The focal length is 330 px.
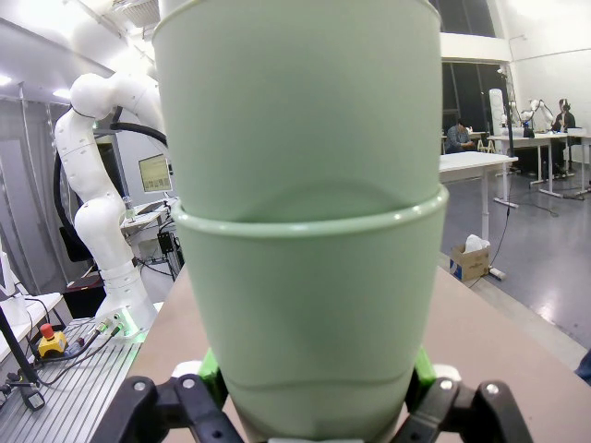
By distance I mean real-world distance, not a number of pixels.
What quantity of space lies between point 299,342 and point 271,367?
1.3cm

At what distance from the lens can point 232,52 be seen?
5.6cm

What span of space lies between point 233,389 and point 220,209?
6.0cm

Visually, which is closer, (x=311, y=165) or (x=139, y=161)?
(x=311, y=165)

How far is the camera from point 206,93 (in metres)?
0.061

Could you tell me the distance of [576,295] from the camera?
5.362 feet

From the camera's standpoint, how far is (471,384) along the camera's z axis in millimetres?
329

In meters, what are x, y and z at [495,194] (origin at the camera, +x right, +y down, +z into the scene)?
(2.723, -0.543, 3.949)

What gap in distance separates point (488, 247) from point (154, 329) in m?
2.219

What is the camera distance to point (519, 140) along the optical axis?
325.9cm

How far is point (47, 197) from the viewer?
3.785 m

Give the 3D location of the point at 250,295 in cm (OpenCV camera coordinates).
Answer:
(-1.0, 1.4, 7.3)

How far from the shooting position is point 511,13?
4.203 meters

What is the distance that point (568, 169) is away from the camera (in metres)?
4.260

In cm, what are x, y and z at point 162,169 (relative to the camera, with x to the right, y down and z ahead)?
(-136.6, -65.7, 313.8)

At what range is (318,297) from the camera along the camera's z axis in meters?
0.070

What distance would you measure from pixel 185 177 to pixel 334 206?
3.6cm

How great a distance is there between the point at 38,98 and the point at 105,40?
174.2 centimetres

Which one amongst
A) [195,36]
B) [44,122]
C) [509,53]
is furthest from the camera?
[509,53]

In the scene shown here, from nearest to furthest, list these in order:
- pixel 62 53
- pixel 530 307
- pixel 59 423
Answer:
pixel 59 423, pixel 530 307, pixel 62 53

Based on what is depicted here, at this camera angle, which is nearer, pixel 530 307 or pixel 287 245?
pixel 287 245

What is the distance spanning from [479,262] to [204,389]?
241.4cm

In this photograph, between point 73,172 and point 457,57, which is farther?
point 457,57
